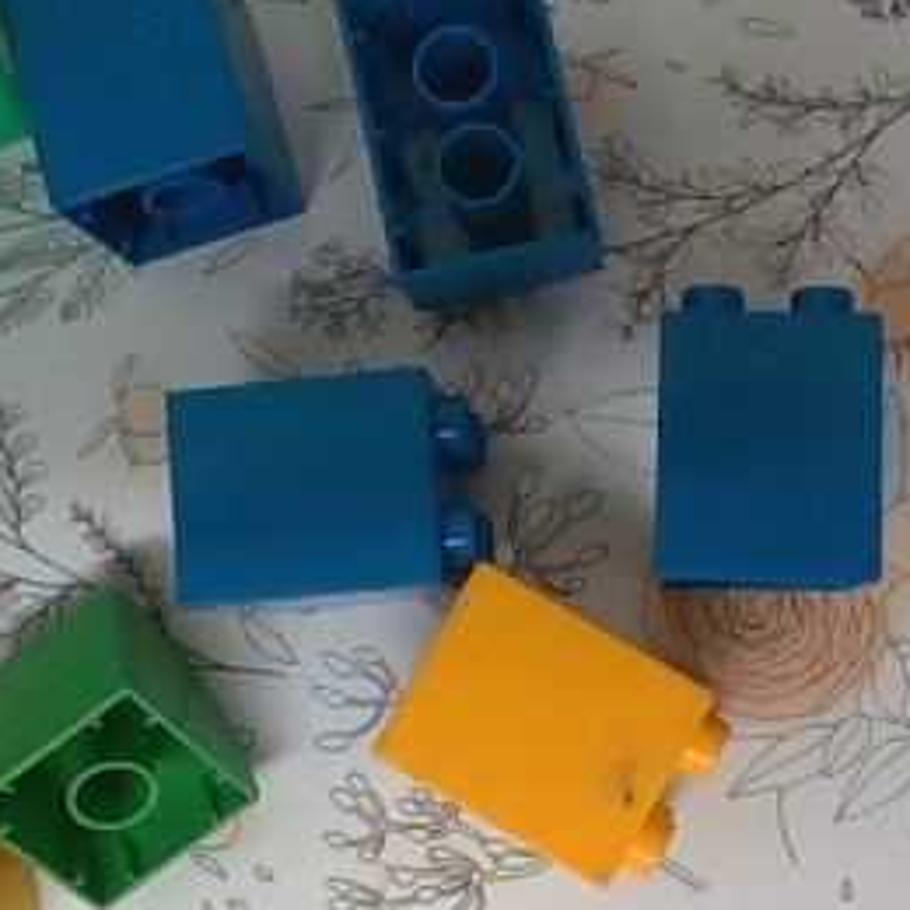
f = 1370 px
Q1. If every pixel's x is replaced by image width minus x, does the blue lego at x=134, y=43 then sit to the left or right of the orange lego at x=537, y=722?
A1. right

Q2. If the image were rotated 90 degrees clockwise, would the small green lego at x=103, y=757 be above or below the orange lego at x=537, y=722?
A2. above

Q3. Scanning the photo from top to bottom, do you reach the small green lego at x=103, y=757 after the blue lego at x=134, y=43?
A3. yes

